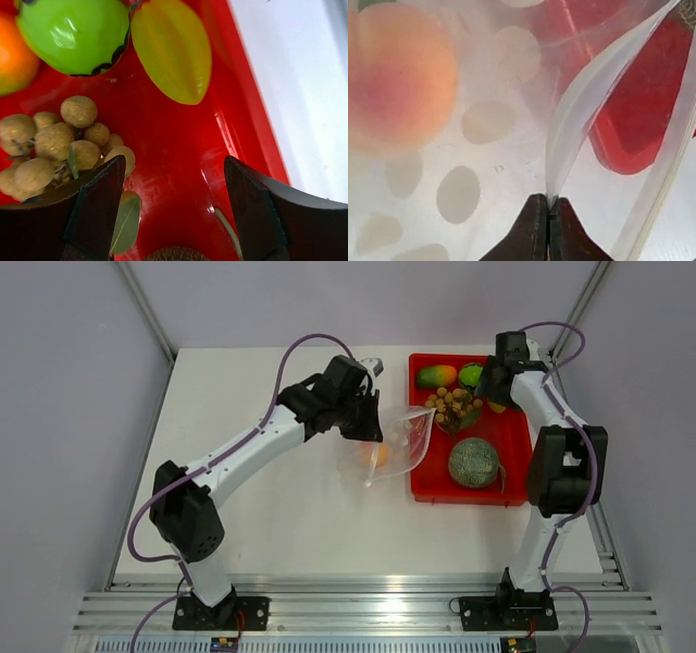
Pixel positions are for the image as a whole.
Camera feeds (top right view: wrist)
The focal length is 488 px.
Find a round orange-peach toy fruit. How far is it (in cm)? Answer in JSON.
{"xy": [374, 76], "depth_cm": 29.9}
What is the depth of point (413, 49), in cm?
30.0
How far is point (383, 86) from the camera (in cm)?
30.1
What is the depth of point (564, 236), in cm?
10.6
